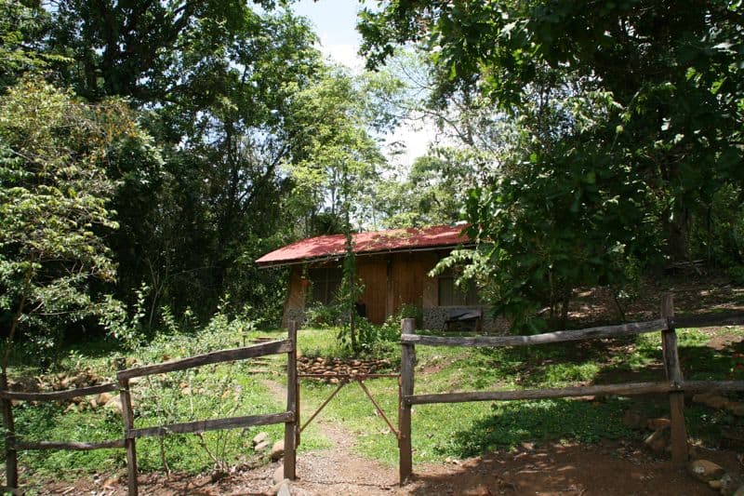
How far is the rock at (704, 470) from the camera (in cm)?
471.5
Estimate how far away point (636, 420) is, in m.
6.242
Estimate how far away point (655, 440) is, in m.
5.465
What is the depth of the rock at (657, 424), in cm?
583.6
